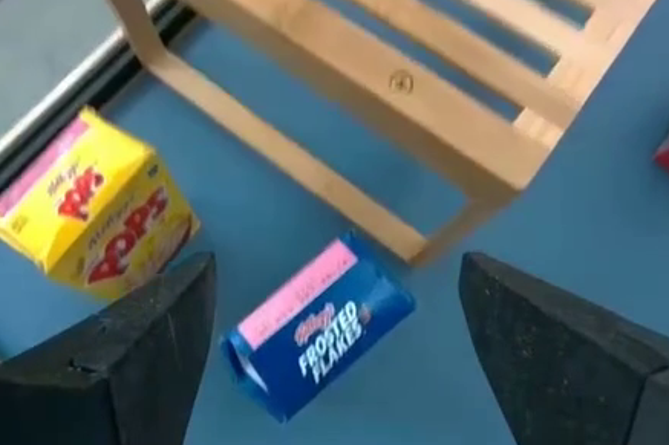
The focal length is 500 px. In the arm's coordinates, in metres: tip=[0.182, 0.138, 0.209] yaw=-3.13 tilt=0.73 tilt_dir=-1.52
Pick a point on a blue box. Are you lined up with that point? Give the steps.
Blue box: at (314, 328)
Going straight down, the gripper lands at: (331, 322)
Error right in the image ≈ -0.007 m
Error up in the image ≈ -0.002 m
Image right, in the arm's axes = (cos(yaw), sin(yaw)) = (cos(-3.13), sin(-3.13)) = (-1.000, -0.012)
Image up, in the arm's axes = (-sin(yaw), cos(yaw)) = (0.012, -1.000)
Move = error right × image right + error up × image up = -0.007 × (-1.000, -0.012) + (-0.002) × (0.012, -1.000) = (0.007, 0.002) m
Target = tip + move = (0.182, 0.138) + (0.007, 0.002) = (0.189, 0.140) m
Distance to move = √(0.007² + 0.002²) = 0.007 m
Lined up (within 0.02 m)? 0.007 < 0.02, so yes
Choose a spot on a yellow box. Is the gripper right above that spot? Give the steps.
Yellow box: at (92, 213)
Going straight down, the gripper lands at: (331, 322)
Error right in the image ≈ -0.101 m
Error up in the image ≈ 0.045 m
Image right, in the arm's axes = (cos(yaw), sin(yaw)) = (cos(-3.13), sin(-3.13)) = (-1.000, -0.012)
Image up, in the arm's axes = (-sin(yaw), cos(yaw)) = (0.012, -1.000)
Move = error right × image right + error up × image up = -0.101 × (-1.000, -0.012) + 0.045 × (0.012, -1.000) = (0.102, -0.044) m
Target = tip + move = (0.182, 0.138) + (0.102, -0.044) = (0.284, 0.094) m
Distance to move = √(0.102² + (-0.044)²) = 0.111 m
Lined up (within 0.02 m)? 0.111 ≥ 0.02, so no
